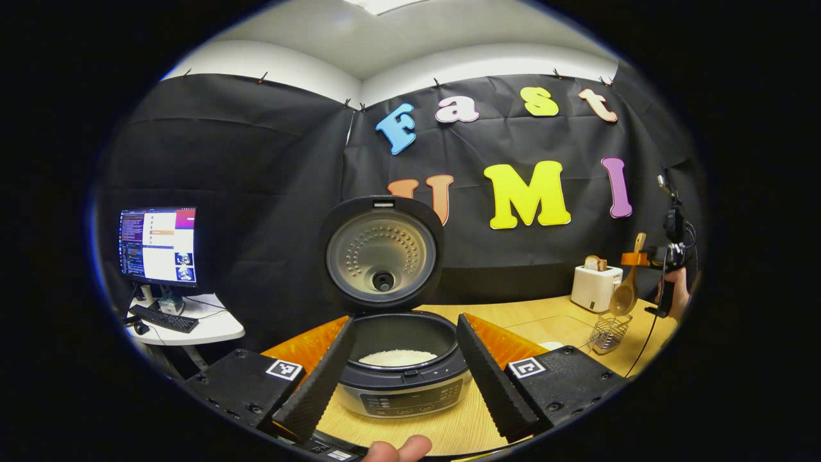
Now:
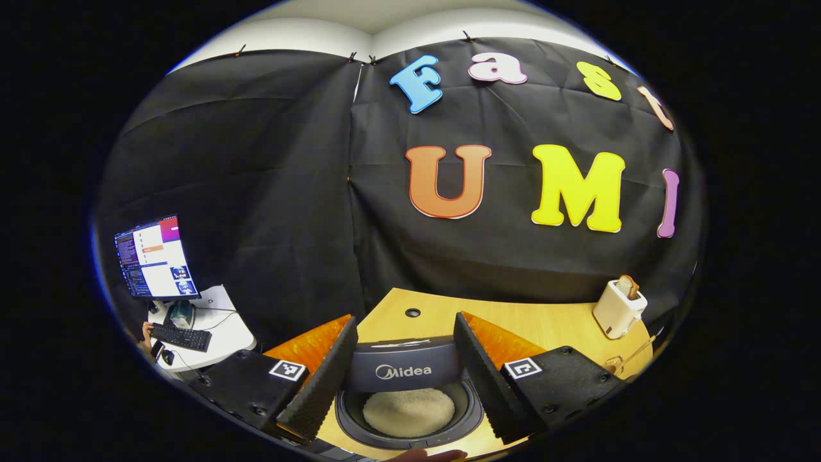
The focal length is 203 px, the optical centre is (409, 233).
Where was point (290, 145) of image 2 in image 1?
[294, 175]
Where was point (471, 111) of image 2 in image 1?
[437, 149]
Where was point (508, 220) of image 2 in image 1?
[471, 230]
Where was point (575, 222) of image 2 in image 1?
[527, 222]
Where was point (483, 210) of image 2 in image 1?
[450, 225]
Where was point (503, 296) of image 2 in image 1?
[480, 298]
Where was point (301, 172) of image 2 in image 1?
[301, 199]
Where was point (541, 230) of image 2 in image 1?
[500, 233]
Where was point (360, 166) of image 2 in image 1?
[350, 198]
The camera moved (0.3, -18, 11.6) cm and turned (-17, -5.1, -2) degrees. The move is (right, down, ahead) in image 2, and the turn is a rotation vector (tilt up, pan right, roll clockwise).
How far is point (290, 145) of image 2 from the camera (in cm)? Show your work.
Match in image 1: (294, 175)
Lens distortion: too large to triangulate
Estimated depth ≈ 64.2 cm
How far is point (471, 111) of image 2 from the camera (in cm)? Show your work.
Match in image 1: (437, 149)
Lens distortion: too large to triangulate
Estimated depth ≈ 55.3 cm
